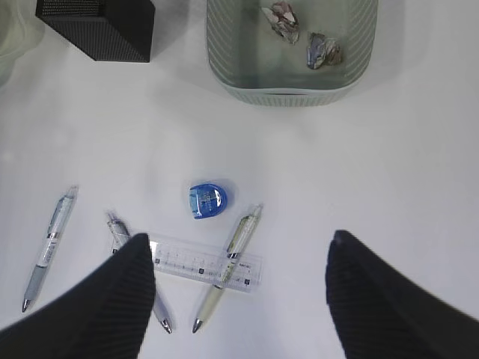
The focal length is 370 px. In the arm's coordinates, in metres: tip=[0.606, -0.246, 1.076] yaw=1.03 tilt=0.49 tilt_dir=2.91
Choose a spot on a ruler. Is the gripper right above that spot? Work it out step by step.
Ruler: at (177, 257)
Spot straight below the gripper: (273, 197)
Offset right in the image ≈ -0.108 m
Offset up in the image ≈ -0.067 m
Image right, in the arm's axes = (cos(yaw), sin(yaw)) = (cos(1.03), sin(1.03)) = (0.515, 0.857)
Image up, in the arm's axes = (-sin(yaw), cos(yaw)) = (-0.857, 0.515)
Move = offset right * image right + offset up * image up = -0.108 * (0.515, 0.857) + (-0.067) * (-0.857, 0.515) = (0.002, -0.127) m
Target = tip + move = (0.606, -0.246) + (0.002, -0.127) = (0.608, -0.373) m
Length of the move = sqrt(0.002^2 + (-0.127)^2) = 0.127 m
Lined up (within 0.02 m)? 0.127 >= 0.02, so no
